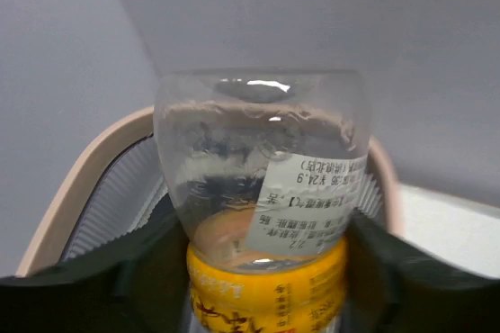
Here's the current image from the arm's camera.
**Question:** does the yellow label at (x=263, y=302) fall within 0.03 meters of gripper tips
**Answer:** No

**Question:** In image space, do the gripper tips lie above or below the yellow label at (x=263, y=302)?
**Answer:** Above

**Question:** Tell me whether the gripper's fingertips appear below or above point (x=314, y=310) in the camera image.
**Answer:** Above

